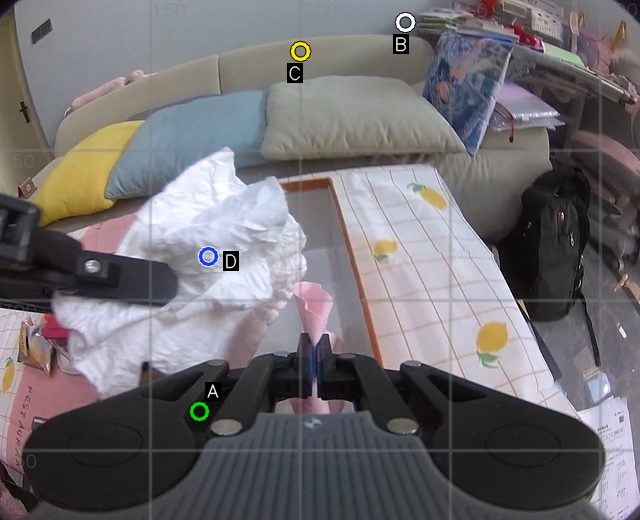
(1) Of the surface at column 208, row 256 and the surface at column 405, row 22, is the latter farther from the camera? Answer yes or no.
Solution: Yes
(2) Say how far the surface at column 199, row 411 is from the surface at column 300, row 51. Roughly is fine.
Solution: 134 cm
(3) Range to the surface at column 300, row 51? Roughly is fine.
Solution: 101 cm
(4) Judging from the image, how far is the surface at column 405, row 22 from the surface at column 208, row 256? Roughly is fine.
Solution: 160 cm
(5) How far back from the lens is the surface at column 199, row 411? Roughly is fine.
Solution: 6 cm
